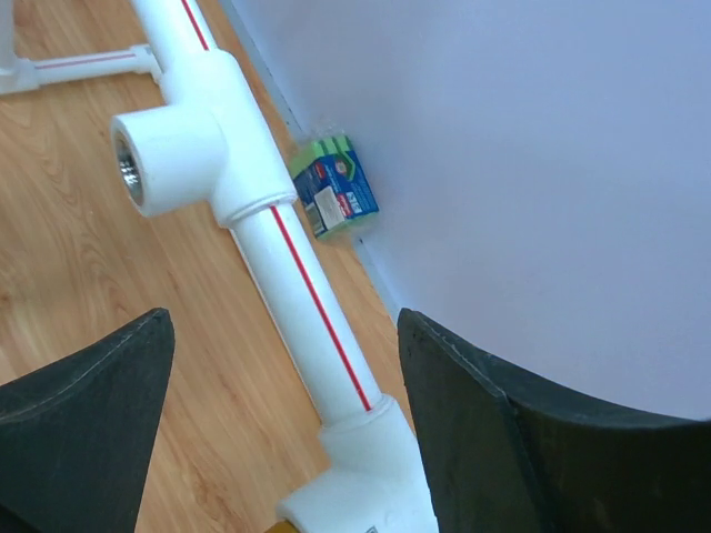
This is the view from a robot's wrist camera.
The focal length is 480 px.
Would you say the empty tee socket is less than 4 centimetres from the gripper's fingertips?
Answer:
no
Which way to the pipe from the tool tip, left or right?
Answer:
right
how far ahead of the gripper tips is the pipe along its axis
Give it in cm.
Answer:
1.9 centimetres
